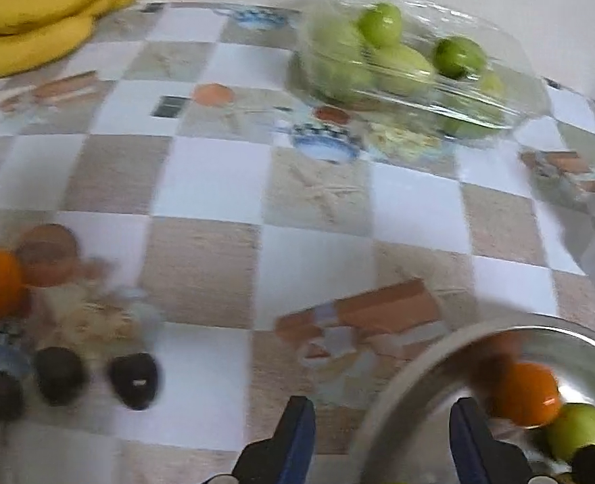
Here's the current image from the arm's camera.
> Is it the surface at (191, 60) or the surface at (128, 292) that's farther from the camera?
The surface at (191, 60)
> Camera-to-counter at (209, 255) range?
9 in
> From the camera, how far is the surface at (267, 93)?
12 in
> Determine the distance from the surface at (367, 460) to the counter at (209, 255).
5 in
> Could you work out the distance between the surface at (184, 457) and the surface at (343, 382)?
3 in
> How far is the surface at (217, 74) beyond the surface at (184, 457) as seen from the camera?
5 in
